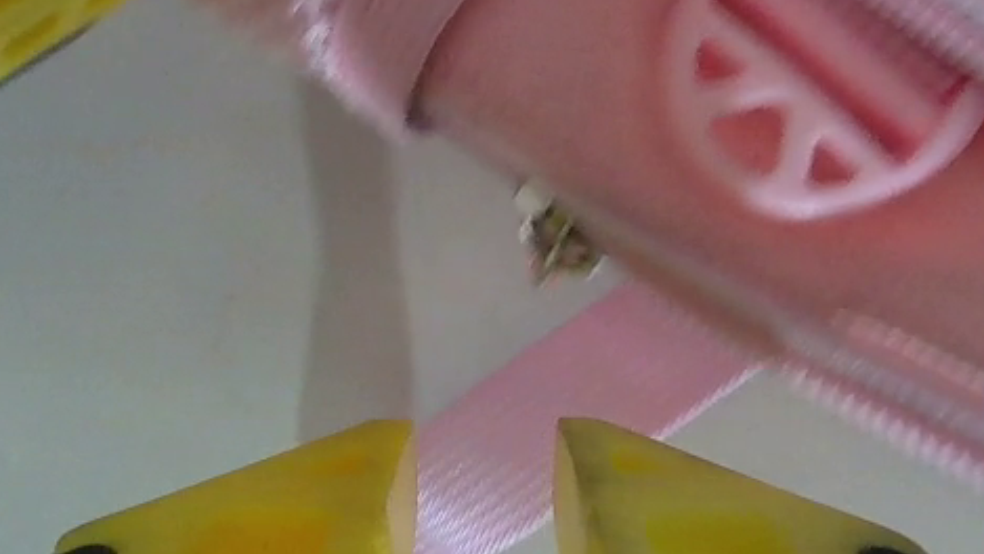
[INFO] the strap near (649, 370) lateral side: right
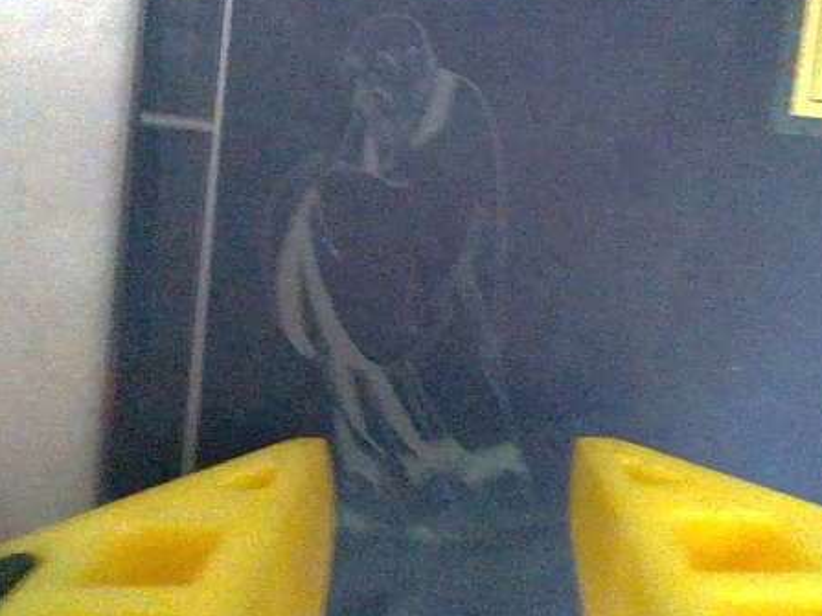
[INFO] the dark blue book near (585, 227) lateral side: right
